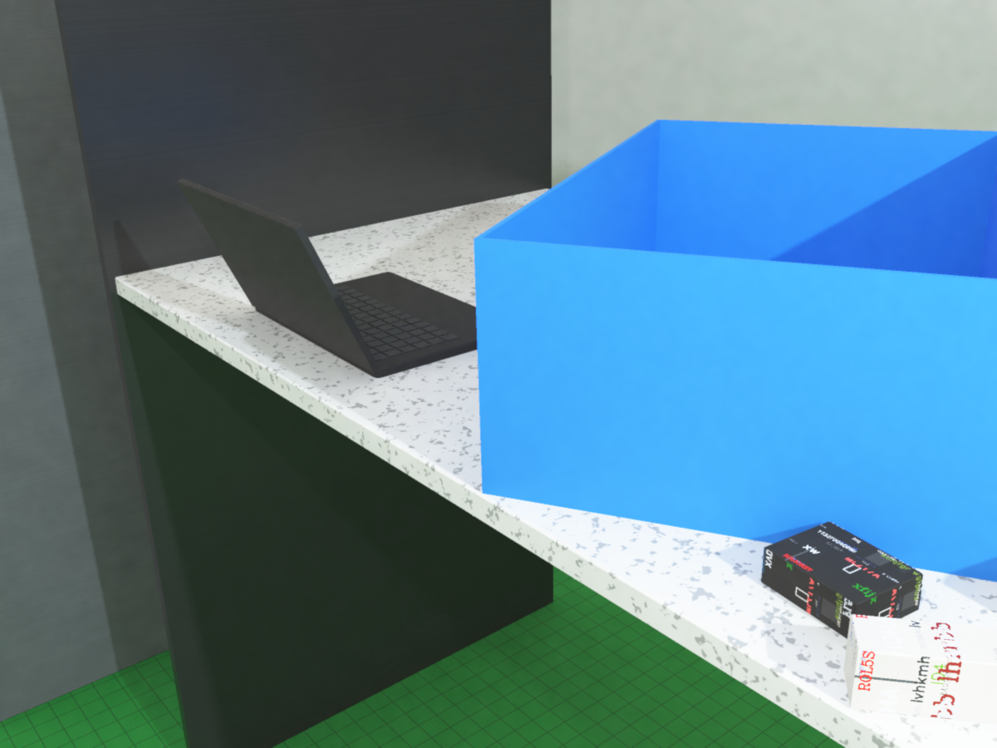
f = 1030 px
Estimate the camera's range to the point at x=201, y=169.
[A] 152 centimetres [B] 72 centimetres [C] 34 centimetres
[A]
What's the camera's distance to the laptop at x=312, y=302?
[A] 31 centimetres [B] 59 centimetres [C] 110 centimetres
[C]
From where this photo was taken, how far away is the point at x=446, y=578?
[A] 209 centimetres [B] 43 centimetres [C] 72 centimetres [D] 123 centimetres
[A]
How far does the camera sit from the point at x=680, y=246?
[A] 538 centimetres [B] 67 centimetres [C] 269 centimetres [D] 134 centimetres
[D]
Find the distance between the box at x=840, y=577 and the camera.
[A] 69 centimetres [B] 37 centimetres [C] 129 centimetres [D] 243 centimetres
[A]
